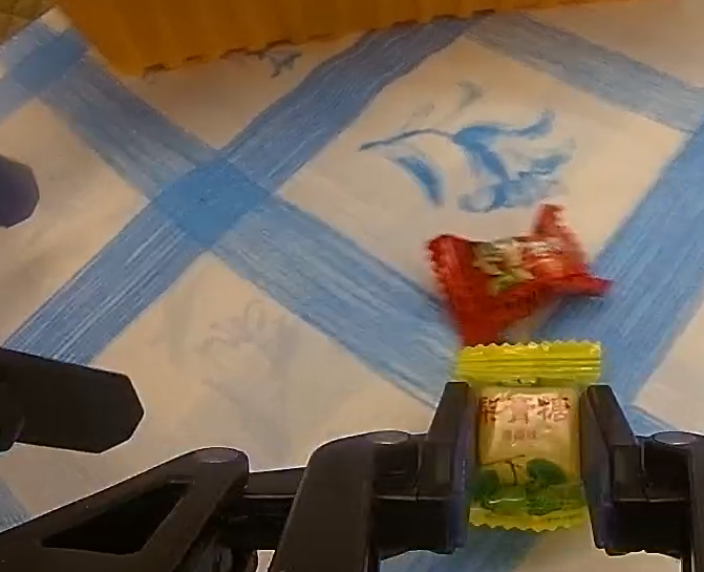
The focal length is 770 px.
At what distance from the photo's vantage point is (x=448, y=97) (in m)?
0.240

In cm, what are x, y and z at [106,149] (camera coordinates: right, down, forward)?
(-8.5, -4.4, 25.5)

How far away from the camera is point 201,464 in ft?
0.304

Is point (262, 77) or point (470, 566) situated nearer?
point (470, 566)

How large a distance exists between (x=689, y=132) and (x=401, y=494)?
0.564 feet

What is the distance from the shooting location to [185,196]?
235 mm

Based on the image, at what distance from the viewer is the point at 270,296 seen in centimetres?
20.8

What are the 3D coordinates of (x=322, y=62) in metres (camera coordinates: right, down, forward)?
(-0.012, -0.075, 0.261)

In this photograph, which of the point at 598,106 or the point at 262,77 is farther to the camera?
the point at 262,77

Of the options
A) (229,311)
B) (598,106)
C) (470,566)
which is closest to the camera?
(470,566)

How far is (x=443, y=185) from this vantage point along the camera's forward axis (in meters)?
0.220

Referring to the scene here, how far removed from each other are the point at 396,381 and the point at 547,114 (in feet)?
0.323

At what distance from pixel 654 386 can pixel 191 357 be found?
0.378ft

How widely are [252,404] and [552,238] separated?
0.276 feet

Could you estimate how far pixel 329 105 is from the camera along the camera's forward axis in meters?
0.248

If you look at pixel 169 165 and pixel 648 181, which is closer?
pixel 648 181

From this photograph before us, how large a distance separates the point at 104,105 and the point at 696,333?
0.211 metres

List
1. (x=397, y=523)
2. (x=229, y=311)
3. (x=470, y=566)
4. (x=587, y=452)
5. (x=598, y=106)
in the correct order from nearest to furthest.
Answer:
(x=397, y=523), (x=587, y=452), (x=470, y=566), (x=229, y=311), (x=598, y=106)

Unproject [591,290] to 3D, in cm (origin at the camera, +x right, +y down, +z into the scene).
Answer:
(5.8, 0.1, 18.5)

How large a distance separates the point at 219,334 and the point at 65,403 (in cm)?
6.3

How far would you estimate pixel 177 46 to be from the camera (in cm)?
26.2

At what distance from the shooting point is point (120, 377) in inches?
6.16

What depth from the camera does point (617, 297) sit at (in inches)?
7.43
